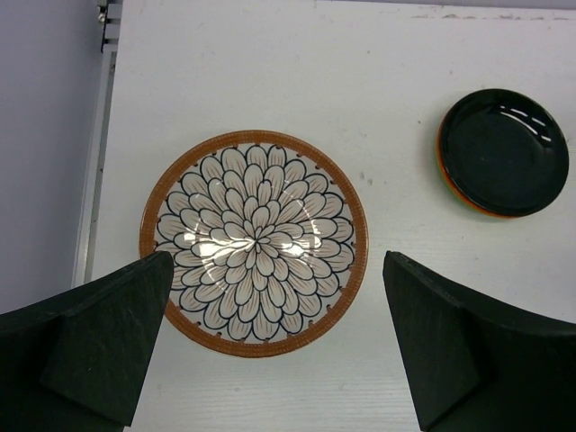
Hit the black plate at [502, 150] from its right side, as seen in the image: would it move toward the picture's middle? Yes
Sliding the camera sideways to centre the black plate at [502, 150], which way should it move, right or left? Right
